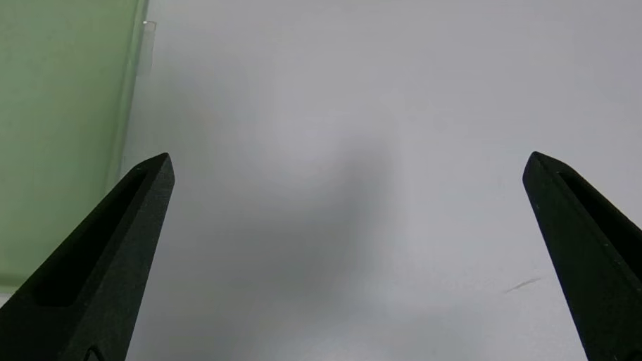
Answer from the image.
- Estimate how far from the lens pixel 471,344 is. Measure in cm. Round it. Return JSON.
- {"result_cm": 22}
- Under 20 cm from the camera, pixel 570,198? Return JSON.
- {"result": true}
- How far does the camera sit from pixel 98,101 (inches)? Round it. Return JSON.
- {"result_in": 9}
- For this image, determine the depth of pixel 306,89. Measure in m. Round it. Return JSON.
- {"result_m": 0.24}
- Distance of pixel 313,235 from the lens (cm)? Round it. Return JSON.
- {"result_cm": 22}
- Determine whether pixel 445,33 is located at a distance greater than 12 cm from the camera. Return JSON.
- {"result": true}
